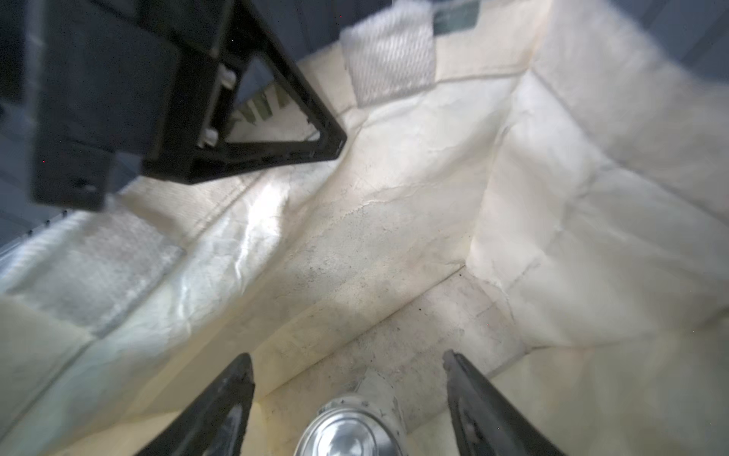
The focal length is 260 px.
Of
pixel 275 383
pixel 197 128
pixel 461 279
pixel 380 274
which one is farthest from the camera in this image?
pixel 461 279

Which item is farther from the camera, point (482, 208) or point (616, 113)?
point (482, 208)

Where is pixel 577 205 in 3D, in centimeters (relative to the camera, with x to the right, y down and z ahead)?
(11.1, -0.8, 12.6)

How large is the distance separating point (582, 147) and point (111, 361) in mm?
210

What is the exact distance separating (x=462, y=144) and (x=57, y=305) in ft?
0.63

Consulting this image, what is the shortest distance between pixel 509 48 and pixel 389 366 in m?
0.26

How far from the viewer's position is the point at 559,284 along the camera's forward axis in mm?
171

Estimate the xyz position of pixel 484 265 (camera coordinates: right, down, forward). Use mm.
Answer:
(130, 39, 250)

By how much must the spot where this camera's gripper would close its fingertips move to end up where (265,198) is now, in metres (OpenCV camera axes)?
(-0.044, -0.062, 0.039)

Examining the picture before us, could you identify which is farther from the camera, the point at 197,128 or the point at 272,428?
the point at 272,428

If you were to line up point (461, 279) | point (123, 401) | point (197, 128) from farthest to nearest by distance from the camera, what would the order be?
point (461, 279) > point (123, 401) > point (197, 128)

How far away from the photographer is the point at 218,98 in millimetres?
93

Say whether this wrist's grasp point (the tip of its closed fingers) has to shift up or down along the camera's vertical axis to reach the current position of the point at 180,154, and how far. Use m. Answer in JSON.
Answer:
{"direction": "up", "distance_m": 0.072}

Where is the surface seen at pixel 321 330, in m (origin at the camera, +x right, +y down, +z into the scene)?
(-0.029, 0.096, 0.244)

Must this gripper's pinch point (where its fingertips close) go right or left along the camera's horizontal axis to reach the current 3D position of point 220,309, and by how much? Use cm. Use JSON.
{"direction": "left", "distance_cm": 6.4}

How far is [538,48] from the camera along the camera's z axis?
110 millimetres

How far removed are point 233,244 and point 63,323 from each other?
0.199 ft

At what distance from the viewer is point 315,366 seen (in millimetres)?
270

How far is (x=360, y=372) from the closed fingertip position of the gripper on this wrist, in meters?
0.19

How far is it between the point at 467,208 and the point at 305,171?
5.45 inches

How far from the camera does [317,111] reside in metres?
0.12

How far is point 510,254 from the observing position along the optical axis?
203 mm

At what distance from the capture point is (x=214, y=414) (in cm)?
6.9

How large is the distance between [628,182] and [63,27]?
0.17 m

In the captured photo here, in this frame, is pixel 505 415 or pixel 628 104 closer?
pixel 505 415

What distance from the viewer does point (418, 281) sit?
268 mm

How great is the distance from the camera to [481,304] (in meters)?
0.27
